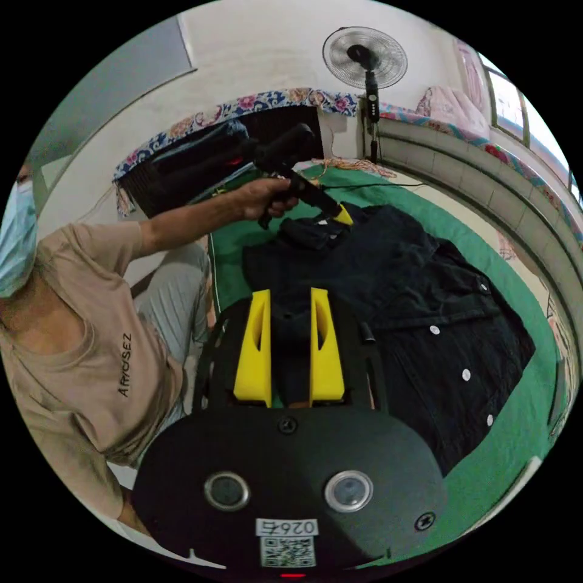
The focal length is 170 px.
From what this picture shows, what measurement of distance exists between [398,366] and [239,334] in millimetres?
220

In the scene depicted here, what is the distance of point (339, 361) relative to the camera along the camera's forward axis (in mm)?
70

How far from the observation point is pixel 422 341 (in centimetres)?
20.3

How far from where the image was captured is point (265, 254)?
1.258ft

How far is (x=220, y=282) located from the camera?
38.3 cm

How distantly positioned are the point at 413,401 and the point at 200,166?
78.6cm

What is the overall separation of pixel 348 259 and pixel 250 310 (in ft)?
0.92

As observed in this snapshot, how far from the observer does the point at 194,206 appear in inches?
10.39

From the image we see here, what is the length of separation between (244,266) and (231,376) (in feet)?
1.14

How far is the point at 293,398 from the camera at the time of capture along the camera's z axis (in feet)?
0.68

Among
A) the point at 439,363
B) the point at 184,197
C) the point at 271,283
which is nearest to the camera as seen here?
the point at 439,363

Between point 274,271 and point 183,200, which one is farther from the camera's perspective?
point 183,200

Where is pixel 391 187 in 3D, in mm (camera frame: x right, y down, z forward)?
(377, -414, 513)

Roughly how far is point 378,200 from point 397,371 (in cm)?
53.3

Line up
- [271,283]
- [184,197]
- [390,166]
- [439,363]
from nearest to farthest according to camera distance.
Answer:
[439,363] < [271,283] < [184,197] < [390,166]

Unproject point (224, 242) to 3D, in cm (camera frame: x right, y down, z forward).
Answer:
(-21.4, -16.6, 49.1)

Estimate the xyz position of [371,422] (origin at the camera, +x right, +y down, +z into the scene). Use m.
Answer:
(0.026, 0.041, 0.043)

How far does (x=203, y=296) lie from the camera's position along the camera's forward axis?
385 millimetres

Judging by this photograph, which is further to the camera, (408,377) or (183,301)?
(183,301)

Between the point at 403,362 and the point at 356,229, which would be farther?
the point at 356,229

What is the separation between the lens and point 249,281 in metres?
0.36

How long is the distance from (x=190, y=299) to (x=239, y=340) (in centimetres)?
36.1

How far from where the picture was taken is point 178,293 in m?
0.35
